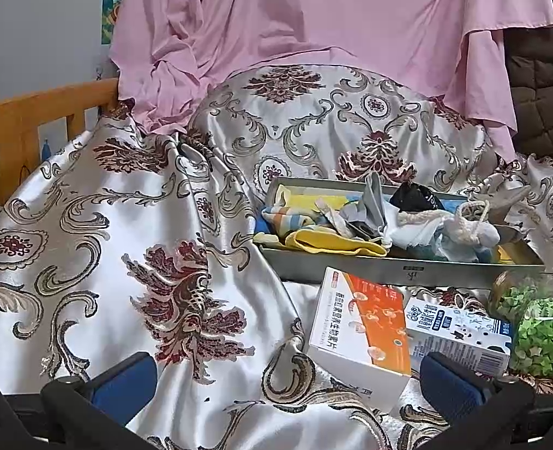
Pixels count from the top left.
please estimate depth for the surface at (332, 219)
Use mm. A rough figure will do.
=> 451
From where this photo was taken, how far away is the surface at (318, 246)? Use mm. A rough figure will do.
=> 413
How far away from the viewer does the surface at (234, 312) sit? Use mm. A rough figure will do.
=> 350
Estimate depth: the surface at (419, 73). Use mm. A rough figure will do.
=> 1071
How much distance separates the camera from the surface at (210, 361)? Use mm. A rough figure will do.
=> 289
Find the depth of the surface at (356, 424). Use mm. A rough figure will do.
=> 198
